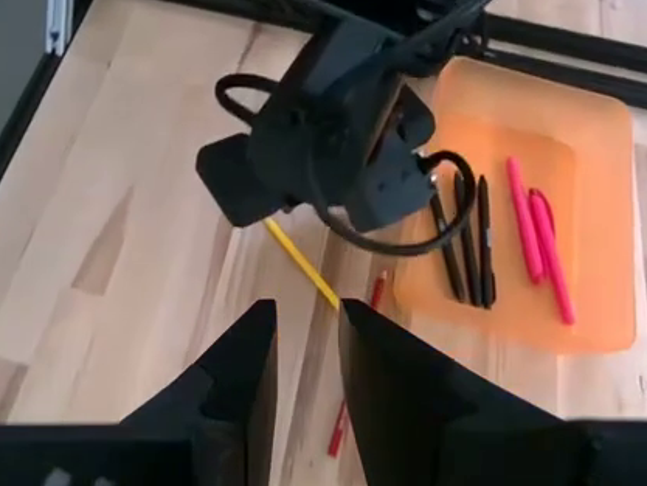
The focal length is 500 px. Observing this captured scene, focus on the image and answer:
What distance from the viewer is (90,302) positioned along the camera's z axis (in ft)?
1.393

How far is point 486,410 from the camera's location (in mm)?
64

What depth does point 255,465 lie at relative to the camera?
0.068 meters

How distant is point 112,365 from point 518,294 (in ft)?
1.238

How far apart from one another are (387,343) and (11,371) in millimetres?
418

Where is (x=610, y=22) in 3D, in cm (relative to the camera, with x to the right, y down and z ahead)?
(35.7, -27.8, 66.6)

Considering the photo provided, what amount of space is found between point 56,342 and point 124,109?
0.812 feet

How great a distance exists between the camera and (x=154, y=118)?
1.666 feet

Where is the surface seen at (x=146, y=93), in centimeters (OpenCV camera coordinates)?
(-19.0, -16.0, 51.8)

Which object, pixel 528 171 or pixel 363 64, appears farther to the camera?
pixel 528 171

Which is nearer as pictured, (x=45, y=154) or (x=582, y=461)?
(x=582, y=461)

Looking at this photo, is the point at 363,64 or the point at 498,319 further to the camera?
the point at 498,319

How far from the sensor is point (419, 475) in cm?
6.8

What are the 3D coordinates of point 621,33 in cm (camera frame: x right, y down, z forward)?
(36.7, -26.1, 65.9)

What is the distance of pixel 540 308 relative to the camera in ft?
1.629

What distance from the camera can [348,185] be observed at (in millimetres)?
258

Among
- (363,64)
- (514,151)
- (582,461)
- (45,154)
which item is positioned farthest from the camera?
(514,151)

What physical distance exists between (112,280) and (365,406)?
0.399 metres

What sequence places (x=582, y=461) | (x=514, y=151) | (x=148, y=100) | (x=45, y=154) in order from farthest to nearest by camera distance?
(x=514, y=151) → (x=148, y=100) → (x=45, y=154) → (x=582, y=461)

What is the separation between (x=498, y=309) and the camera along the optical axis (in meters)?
0.491

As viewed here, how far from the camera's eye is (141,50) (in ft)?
1.771

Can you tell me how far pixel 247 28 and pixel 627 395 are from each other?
0.536 m

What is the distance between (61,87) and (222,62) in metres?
0.177
